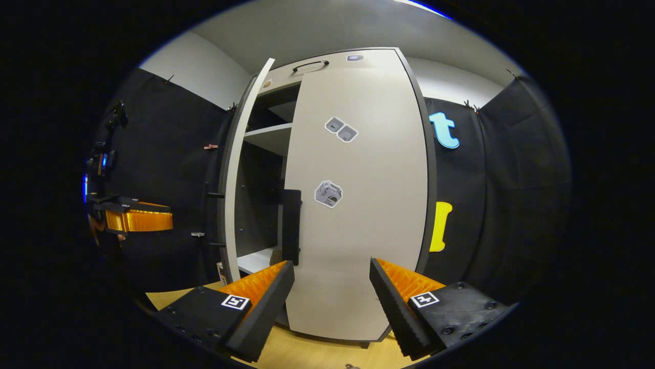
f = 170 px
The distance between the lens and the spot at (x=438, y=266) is 0.663 m.
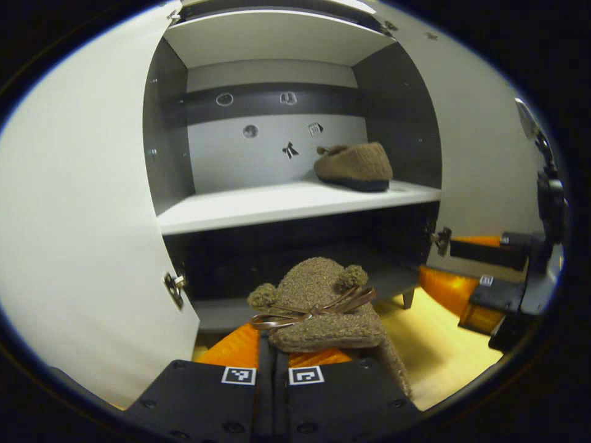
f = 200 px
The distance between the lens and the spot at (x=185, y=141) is 0.374 m.
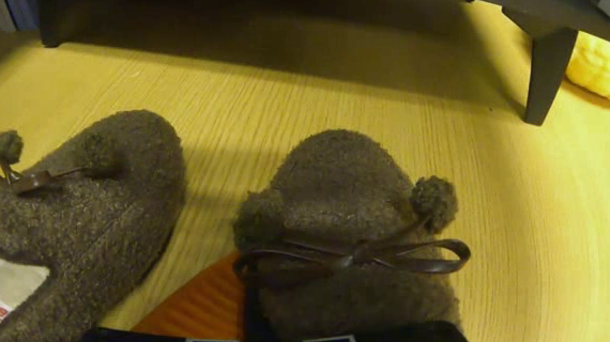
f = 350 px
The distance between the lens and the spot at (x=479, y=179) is 0.225 m.
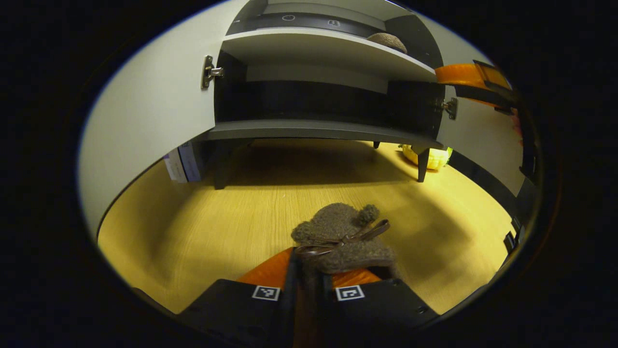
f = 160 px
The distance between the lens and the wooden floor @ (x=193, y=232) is 0.164 m.
